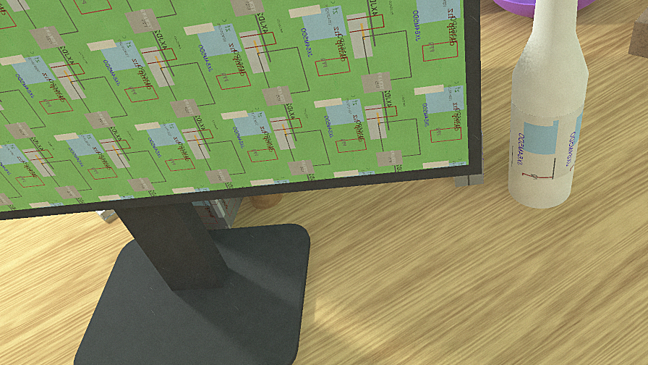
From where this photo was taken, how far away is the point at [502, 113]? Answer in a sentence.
The range from the camera to the point at [502, 113] is 64 centimetres.
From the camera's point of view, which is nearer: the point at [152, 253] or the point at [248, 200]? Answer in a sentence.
In the comparison between the point at [152, 253] and the point at [248, 200], the closer to the camera is the point at [152, 253].
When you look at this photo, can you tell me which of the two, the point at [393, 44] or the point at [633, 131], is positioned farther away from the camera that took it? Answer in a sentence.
Of the two, the point at [393, 44] and the point at [633, 131], the farther is the point at [633, 131].
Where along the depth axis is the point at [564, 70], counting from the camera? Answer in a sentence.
Measured from the camera, the point at [564, 70] is 42 centimetres away.
